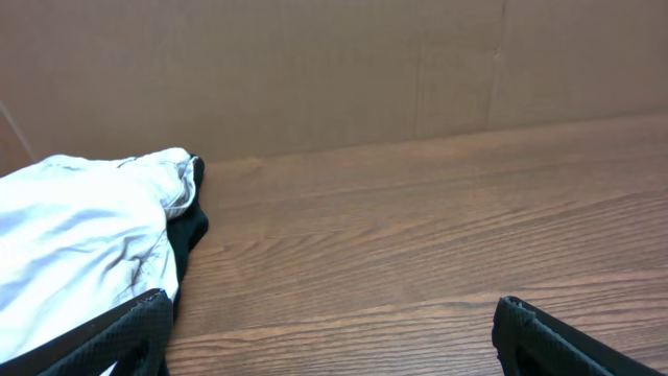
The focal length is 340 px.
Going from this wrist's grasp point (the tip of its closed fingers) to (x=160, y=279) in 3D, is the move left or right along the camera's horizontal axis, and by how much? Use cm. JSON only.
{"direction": "left", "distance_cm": 15.0}

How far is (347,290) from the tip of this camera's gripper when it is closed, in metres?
0.240

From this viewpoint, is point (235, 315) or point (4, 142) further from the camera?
point (4, 142)

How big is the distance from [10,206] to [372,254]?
0.340 metres

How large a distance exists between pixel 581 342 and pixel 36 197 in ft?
1.346

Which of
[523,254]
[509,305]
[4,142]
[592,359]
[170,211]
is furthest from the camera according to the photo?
[4,142]

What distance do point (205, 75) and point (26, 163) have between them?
351 mm

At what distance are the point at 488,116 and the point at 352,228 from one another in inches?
15.97

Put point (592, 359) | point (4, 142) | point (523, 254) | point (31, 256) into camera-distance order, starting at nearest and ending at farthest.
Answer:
point (592, 359), point (31, 256), point (523, 254), point (4, 142)

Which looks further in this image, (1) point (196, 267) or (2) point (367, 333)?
(1) point (196, 267)

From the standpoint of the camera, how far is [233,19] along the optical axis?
504 mm

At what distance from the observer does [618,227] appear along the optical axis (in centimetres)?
38.2

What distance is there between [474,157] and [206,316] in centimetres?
46.3

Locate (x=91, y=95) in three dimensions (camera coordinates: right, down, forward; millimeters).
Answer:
(-387, -148, 532)

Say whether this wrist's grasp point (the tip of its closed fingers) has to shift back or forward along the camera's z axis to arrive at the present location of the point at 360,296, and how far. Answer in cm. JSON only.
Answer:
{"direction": "forward", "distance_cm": 22.4}

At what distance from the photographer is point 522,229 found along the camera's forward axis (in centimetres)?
39.0

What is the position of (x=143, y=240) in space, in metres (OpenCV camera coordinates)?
(-0.172, 0.046, 0.301)

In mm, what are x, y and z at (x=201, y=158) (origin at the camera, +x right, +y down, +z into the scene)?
(-241, -56, 609)

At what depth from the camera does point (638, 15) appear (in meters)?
0.595

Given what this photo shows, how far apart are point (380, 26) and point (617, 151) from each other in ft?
1.428

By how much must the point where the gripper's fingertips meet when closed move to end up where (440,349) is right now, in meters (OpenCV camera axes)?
(0.084, 0.093, 0.171)

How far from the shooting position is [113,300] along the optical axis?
10.14 inches

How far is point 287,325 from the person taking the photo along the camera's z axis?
296mm

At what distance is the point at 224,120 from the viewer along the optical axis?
58.0 centimetres

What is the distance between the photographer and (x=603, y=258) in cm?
34.1

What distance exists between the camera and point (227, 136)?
1.952ft
